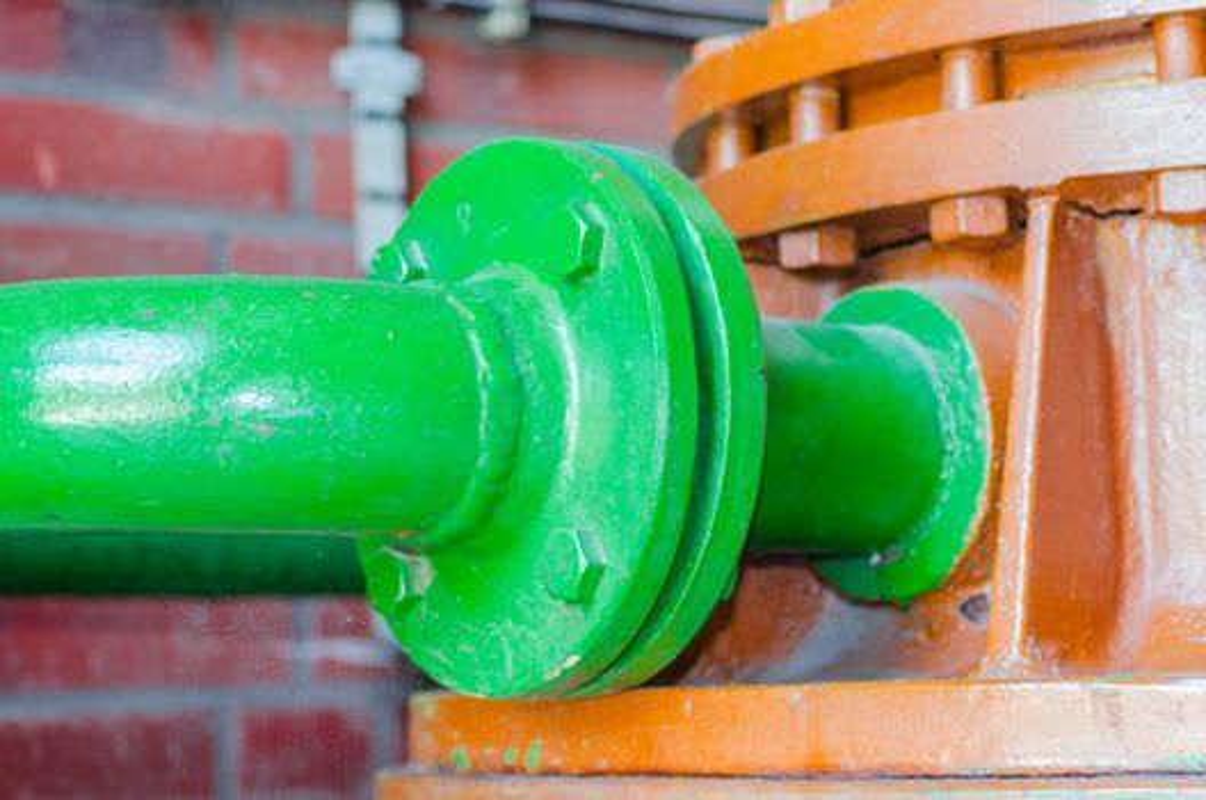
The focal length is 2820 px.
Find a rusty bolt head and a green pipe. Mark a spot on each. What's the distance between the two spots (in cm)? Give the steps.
Rusty bolt head: pixel (969, 220), depth ≈ 107.6 cm
Green pipe: pixel (846, 437), depth ≈ 107.1 cm
Gap across the image ≈ 9.5 cm
Depth gap = 107.6 - 107.1 = 0.5 cm
Total distance = sqrt(gap across the image^2 + depth gap^2) = sqrt(9.5^2 + 0.5^2) = 9.5 cm
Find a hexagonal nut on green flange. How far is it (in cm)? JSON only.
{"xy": [585, 243], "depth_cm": 99.3}
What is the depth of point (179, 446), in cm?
94.3
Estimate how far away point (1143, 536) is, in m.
1.052
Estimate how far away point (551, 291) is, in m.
1.014
